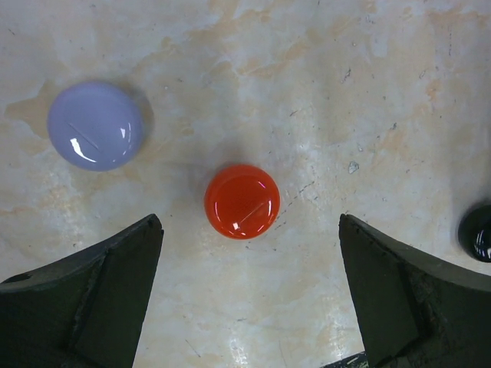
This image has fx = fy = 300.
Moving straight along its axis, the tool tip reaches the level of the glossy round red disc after 1.3 inches.
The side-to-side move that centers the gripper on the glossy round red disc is 0.2 inches left.
